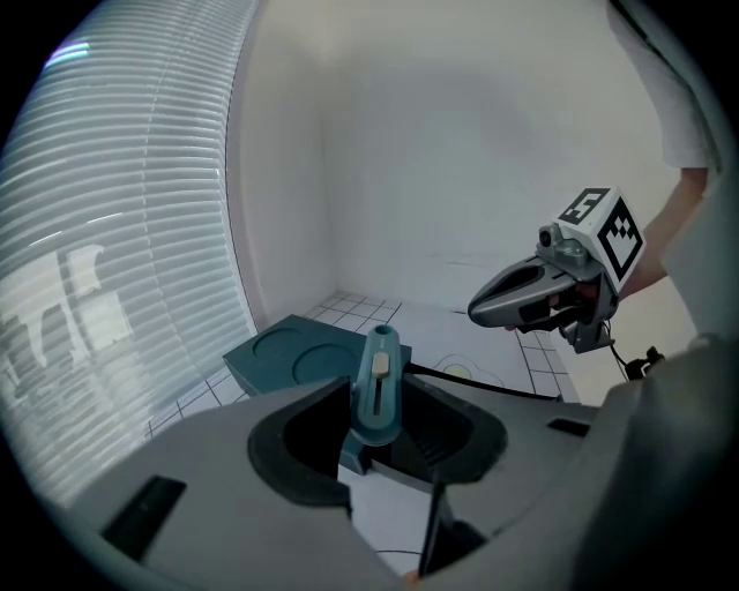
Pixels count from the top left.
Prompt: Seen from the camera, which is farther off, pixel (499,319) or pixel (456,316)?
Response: Pixel (456,316).

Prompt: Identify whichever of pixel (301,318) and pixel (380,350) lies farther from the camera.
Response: Pixel (301,318).

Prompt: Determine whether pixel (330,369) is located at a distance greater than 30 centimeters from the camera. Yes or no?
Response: No.

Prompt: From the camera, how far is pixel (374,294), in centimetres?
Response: ~52.7 centimeters.

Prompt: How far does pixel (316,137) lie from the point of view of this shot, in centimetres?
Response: ~38.8 centimeters.

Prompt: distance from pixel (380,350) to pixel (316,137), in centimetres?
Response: ~58.3 centimeters.

